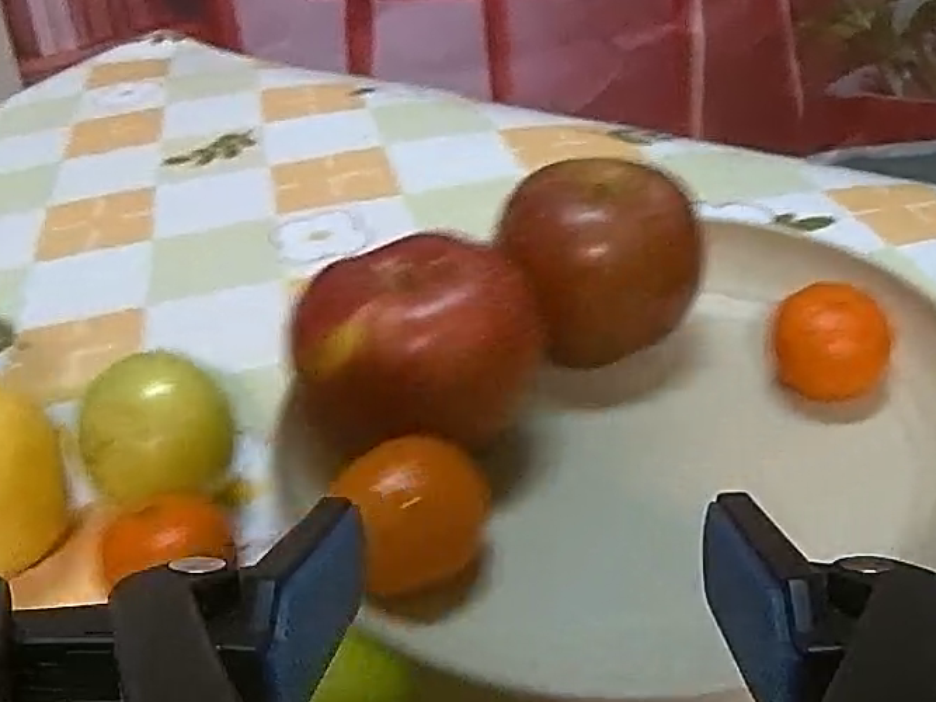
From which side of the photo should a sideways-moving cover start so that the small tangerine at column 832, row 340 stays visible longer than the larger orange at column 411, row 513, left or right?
left

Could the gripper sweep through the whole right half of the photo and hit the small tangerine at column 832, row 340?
yes

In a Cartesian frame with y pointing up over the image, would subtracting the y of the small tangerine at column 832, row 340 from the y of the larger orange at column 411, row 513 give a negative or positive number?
negative

